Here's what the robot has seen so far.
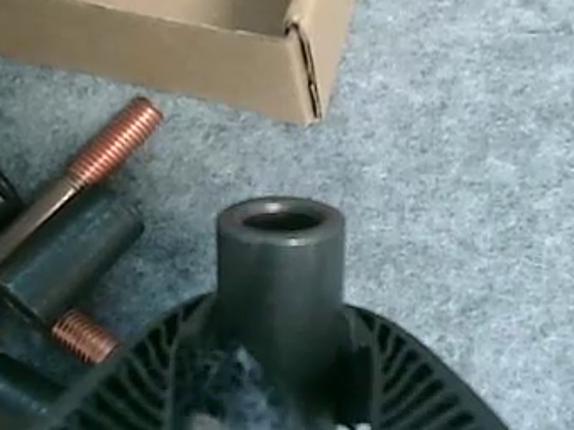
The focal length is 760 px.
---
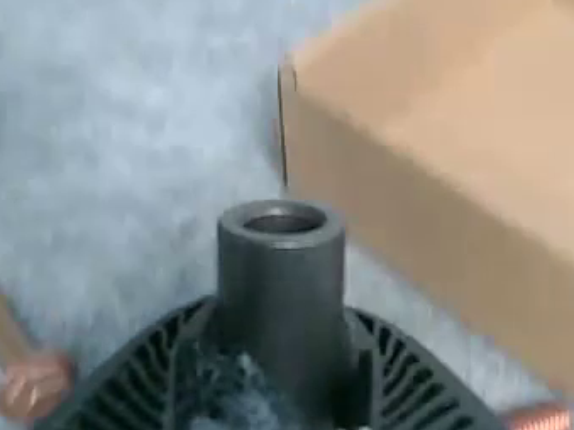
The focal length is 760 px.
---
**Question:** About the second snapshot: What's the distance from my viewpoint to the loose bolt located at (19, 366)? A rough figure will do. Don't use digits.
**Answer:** nineteen centimetres

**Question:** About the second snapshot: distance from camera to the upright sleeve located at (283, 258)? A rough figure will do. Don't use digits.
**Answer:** eleven centimetres

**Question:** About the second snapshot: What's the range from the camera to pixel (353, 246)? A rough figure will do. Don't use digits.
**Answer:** twenty-three centimetres

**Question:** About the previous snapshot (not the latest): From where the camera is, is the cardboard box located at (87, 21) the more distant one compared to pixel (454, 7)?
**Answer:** no

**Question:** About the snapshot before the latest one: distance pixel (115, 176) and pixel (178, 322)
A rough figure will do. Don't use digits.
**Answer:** nine centimetres

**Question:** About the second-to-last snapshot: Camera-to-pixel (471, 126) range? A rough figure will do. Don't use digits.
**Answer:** twenty centimetres

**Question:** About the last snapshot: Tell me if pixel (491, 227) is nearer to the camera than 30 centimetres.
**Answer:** yes

